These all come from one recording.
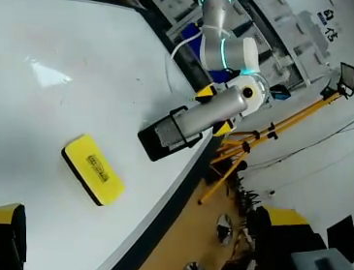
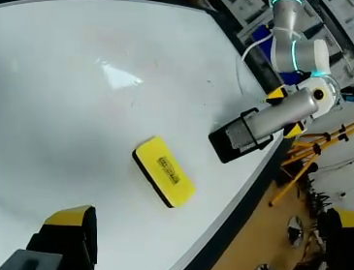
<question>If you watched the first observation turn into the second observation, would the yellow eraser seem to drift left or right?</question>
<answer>right</answer>
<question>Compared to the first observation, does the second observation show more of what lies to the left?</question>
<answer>yes</answer>
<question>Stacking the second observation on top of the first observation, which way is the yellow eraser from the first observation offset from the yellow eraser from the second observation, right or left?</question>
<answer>left</answer>
